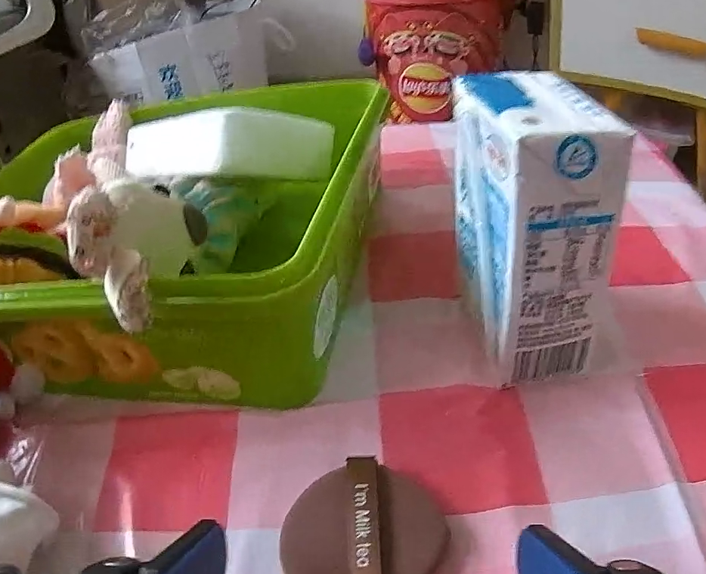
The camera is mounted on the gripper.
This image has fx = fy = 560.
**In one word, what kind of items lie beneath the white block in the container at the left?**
Toys

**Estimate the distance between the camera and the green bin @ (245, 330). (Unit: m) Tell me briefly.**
Roughly 0.187 meters from the viewpoint.

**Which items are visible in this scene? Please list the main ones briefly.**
Green bin, soft toys, white block, carton, round brown object, checked cloth, red tub.

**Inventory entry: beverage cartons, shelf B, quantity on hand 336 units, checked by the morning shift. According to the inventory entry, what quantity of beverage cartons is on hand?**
The entry records 336 units on hand.

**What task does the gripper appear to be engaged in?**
It appears to be approaching the round brown object in front of it, possibly to pick it up.

